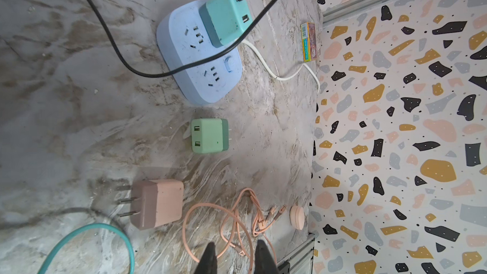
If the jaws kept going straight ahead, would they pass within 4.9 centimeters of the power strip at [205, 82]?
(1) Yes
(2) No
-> (2)
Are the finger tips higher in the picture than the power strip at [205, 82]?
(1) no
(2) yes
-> (1)
